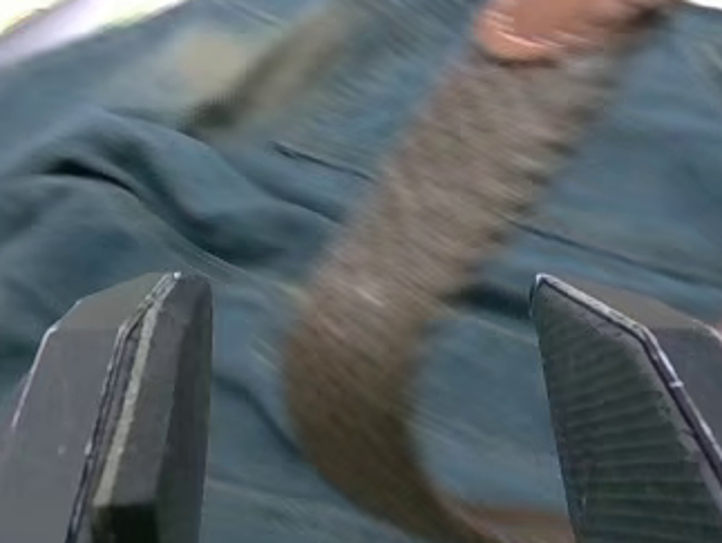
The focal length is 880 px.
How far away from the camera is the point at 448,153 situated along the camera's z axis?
0.121 meters

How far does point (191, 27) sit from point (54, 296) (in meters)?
0.246

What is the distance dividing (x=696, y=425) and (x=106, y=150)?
30.5 centimetres

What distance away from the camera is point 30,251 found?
1.015 ft

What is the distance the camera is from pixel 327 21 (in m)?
0.445

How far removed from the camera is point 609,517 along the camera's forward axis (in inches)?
3.22

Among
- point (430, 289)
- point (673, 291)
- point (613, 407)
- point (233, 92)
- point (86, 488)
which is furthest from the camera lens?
point (233, 92)

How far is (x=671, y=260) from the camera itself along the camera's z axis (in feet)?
0.971

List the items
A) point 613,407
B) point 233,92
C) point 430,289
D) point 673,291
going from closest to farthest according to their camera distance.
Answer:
point 613,407
point 430,289
point 673,291
point 233,92

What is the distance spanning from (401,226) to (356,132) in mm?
277

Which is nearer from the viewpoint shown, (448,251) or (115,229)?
(448,251)

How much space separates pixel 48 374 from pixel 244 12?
46.5 centimetres

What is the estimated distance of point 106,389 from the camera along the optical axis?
2.62 inches

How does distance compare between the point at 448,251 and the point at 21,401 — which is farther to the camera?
the point at 448,251

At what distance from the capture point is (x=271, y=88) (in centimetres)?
41.8

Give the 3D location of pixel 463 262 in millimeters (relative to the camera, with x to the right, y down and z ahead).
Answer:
(13, -1, 111)

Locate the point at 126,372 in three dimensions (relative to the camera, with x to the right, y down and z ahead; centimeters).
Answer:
(-1.9, 0.8, 6.9)

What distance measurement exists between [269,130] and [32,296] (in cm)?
14.3

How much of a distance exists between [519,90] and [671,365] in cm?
5.9

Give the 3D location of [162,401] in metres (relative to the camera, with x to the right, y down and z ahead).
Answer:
(-0.015, 0.010, 0.067)

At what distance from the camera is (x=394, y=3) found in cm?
45.2

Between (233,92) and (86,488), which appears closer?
(86,488)

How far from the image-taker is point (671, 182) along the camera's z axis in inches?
12.96
